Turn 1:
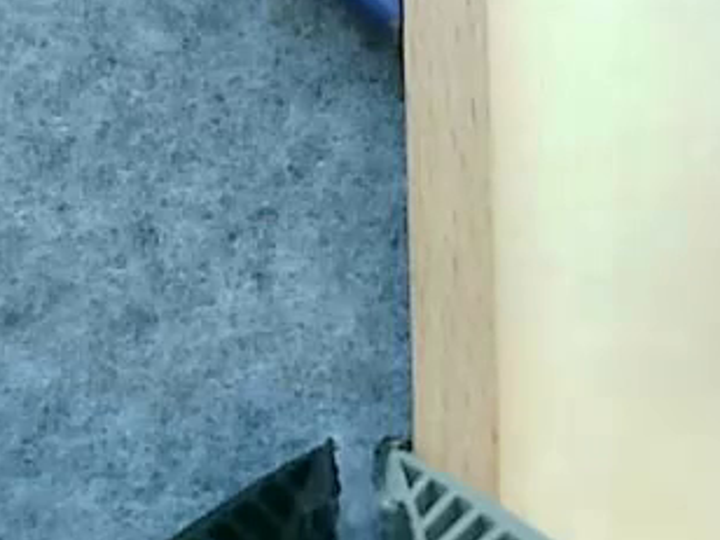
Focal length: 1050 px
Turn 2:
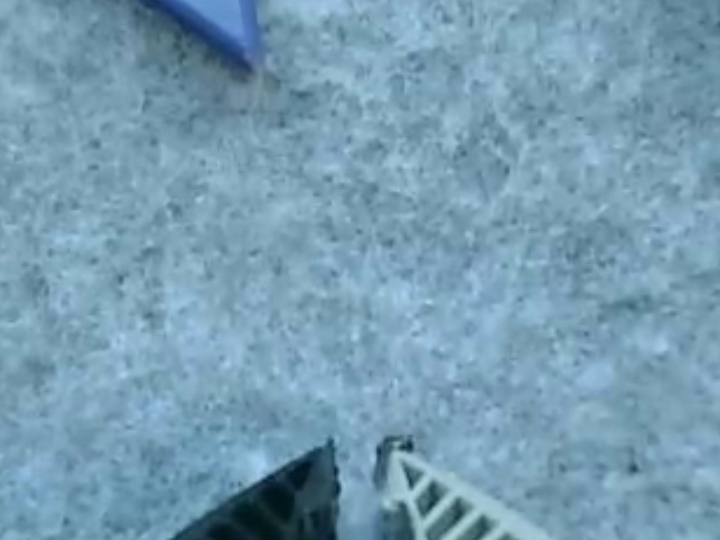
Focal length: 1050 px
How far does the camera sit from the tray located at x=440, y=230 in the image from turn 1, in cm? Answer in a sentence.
The depth is 12.5 centimetres.
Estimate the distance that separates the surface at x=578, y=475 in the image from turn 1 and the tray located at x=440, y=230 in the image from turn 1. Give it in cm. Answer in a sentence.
That's roughly 3.4 centimetres.
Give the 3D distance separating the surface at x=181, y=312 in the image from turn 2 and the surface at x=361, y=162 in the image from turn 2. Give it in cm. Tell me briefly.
Just about 3.0 centimetres.
